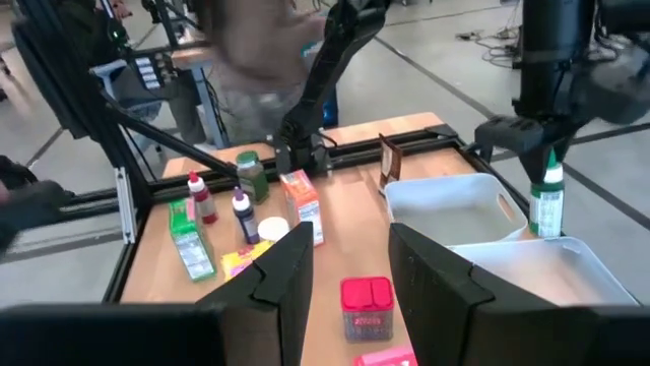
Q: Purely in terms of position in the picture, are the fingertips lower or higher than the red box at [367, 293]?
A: higher
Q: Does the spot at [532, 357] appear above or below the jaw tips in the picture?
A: below
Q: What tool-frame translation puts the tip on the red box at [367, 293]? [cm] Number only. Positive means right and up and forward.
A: 4.4, -22.3, 24.3
